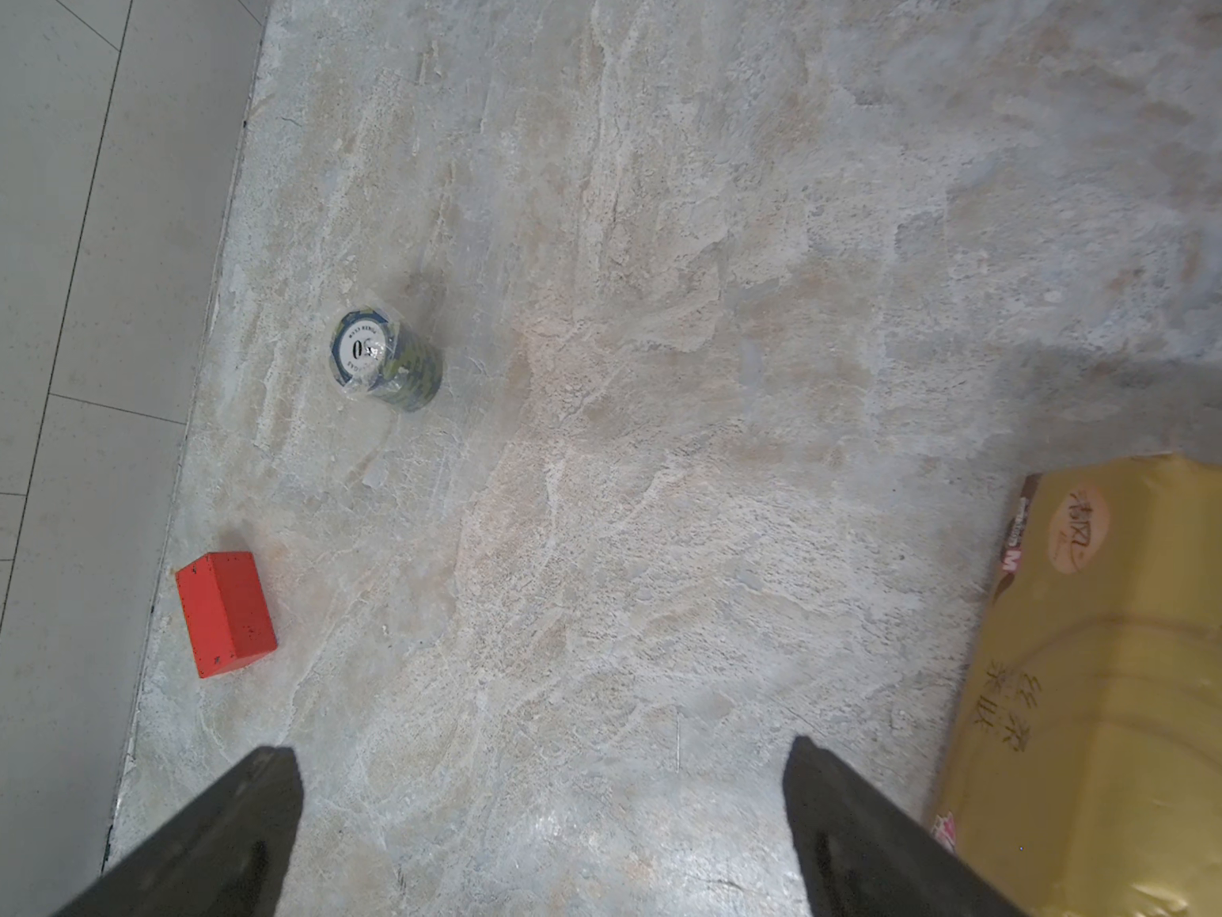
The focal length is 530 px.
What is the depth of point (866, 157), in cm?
23.3
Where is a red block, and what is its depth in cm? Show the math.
Location: (225, 611)
Opposite edges: (209, 553), (240, 668)
Size in the image = √((240 - 209)² + (668 - 553)²) = 119 px
True size ≈ 6.0 cm
Distance from the camera = focal length × true size / size in the image = 530 × 6.0 / 119 = 26.7 cm
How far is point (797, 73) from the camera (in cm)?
24.6
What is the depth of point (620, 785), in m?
0.237
